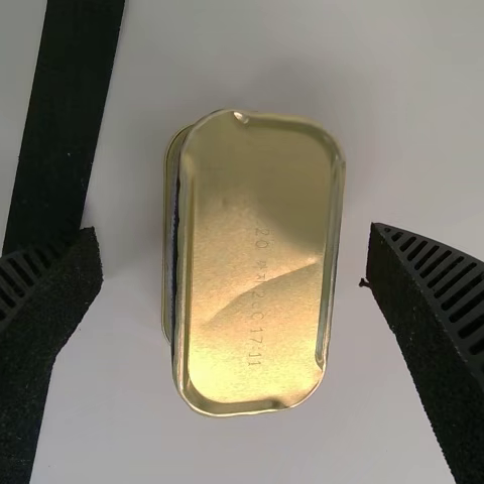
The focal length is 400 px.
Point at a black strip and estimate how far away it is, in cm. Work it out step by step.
Position in the image: (78, 49)
Edge pixels: (27, 120), (98, 133)
Size in the image = sqrt((98 - 27)^2 + (133 - 120)^2) = 72 px
Real size: about 2.4 cm
Depth = focal length * real size / size in the image = 400 * 2.4 / 72 = 13.3 cm
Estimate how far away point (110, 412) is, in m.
0.160
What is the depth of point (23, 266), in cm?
9.5
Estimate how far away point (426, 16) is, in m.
0.166
